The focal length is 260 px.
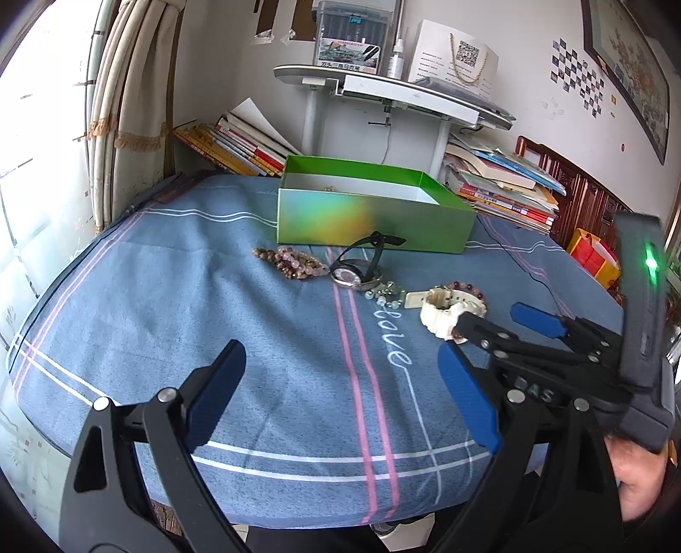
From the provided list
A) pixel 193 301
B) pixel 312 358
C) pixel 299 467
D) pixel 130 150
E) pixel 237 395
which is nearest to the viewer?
pixel 299 467

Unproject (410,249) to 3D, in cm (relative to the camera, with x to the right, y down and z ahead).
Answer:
(9.8, -2.9, 35.7)

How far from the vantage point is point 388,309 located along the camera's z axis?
10.07 inches

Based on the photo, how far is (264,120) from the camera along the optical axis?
0.444 meters

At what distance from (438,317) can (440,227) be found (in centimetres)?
16.5

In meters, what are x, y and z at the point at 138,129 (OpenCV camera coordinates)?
(-0.330, -0.230, 0.288)

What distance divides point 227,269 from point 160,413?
22.7cm

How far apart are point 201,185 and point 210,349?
410 mm

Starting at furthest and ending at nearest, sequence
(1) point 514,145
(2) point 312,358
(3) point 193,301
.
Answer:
(1) point 514,145 → (3) point 193,301 → (2) point 312,358

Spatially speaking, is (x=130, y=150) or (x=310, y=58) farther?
(x=310, y=58)

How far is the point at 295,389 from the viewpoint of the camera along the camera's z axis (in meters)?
0.170

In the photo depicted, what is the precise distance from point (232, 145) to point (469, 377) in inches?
22.61

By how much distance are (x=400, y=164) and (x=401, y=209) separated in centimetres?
45.6

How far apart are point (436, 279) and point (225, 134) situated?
492mm

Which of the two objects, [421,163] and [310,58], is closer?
[310,58]

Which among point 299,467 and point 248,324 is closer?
point 299,467

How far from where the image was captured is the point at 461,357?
0.310ft

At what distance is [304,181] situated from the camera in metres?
0.465

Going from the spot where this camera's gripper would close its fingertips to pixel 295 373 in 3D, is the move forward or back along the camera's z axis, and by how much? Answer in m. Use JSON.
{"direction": "forward", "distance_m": 0.050}

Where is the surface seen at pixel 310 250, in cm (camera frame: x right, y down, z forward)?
(-3.7, -2.4, 32.5)

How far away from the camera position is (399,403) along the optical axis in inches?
6.71

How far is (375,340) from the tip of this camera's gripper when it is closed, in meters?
0.098

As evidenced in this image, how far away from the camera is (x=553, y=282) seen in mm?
354

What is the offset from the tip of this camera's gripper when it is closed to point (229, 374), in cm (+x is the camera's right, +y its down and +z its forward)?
(-4.2, 0.5, -4.2)

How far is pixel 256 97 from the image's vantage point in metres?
0.550

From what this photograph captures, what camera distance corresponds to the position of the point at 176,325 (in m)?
0.194

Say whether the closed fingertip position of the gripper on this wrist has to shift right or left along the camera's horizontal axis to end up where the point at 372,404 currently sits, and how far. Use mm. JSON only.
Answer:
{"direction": "right", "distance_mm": 23}
